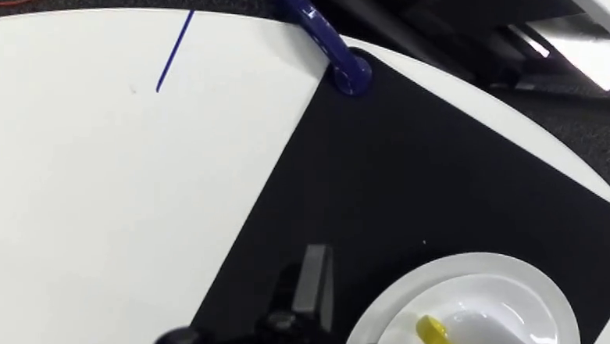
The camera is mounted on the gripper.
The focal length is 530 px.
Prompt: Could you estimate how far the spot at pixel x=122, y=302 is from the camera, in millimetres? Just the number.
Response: 448

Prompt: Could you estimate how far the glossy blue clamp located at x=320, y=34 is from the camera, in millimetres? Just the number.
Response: 394

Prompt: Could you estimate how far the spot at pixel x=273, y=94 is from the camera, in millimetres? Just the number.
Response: 428

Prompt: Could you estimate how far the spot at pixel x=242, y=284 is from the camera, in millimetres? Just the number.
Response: 455

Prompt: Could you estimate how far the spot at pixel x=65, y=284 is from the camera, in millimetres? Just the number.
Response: 440

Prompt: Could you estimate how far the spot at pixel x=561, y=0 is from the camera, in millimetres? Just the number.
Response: 570

